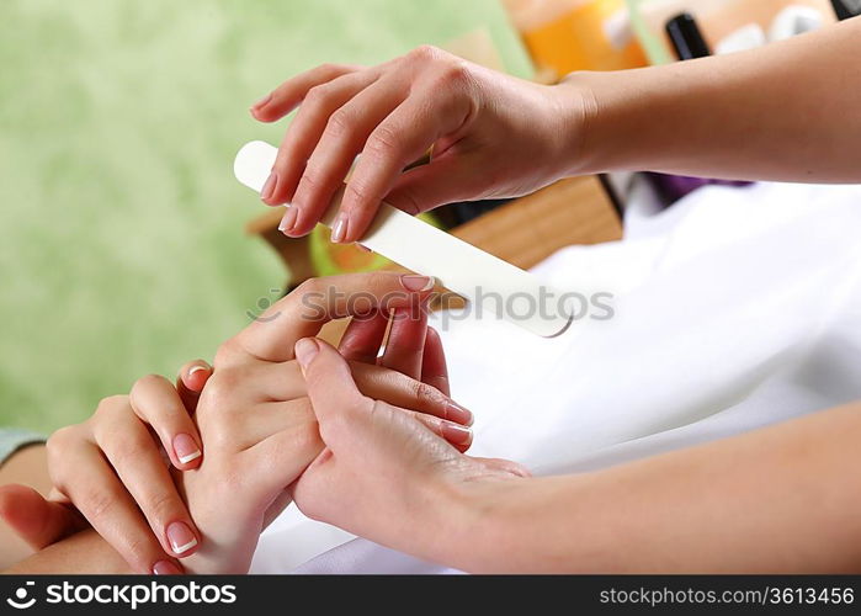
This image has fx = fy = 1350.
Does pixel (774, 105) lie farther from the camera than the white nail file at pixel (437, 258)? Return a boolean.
true
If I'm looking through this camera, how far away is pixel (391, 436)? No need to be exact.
539 millimeters
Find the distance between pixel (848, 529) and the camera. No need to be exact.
463 millimeters
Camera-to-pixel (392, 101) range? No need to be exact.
641 millimeters
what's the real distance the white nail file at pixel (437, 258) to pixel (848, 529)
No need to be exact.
222 millimeters
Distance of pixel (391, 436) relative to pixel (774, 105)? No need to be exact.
332 millimeters
